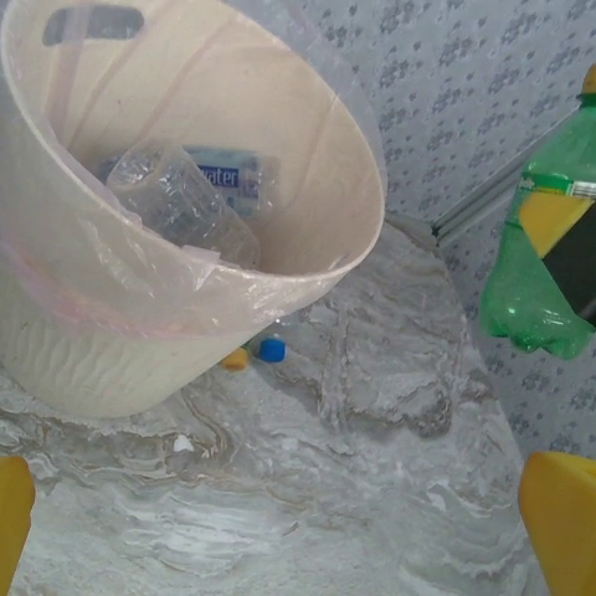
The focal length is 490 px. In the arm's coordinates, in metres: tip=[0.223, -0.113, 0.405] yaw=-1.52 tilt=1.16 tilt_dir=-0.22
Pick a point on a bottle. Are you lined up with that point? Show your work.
Bottle: pixel (592, 158)
Going straight down, the gripper lands: below the picture
Gap right in the picture: about 0.174 m
Gap up in the picture: about 0.181 m
Picture right, in the arm's axes = (cos(yaw), sin(yaw)) = (cos(-1.52), sin(-1.52)) = (0.051, -0.999)
Picture up, in the arm's axes = (-sin(yaw), cos(yaw)) = (0.999, 0.051)
Move = gap right * picture right + gap up * picture up = 0.174 * (0.051, -0.999) + 0.181 * (0.999, 0.051) = (0.190, -0.165) m
Target = tip + move = (0.223, -0.113) + (0.190, -0.165) = (0.413, -0.278) m
Distance to move = sqrt(0.190^2 + (-0.165)^2) = 0.252 m
Lined up (within 0.02 m)? 0.252 >= 0.02, so no
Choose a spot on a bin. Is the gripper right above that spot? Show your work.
Bin: pixel (107, 316)
Going straight down, the gripper lands: below the picture
Gap right in the picture: about -0.012 m
Gap up in the picture: about 0.130 m
Picture right, in the arm's axes = (cos(yaw), sin(yaw)) = (cos(-1.52), sin(-1.52)) = (0.051, -0.999)
Picture up, in the arm's axes = (-sin(yaw), cos(yaw)) = (0.999, 0.051)
Move = gap right * picture right + gap up * picture up = -0.012 * (0.051, -0.999) + 0.130 * (0.999, 0.051) = (0.129, 0.019) m
Target = tip + move = (0.223, -0.113) + (0.129, 0.019) = (0.352, -0.094) m
Distance to move = sqrt(0.129^2 + 0.019^2) = 0.130 m
Lined up (within 0.02 m)? 0.130 >= 0.02, so no
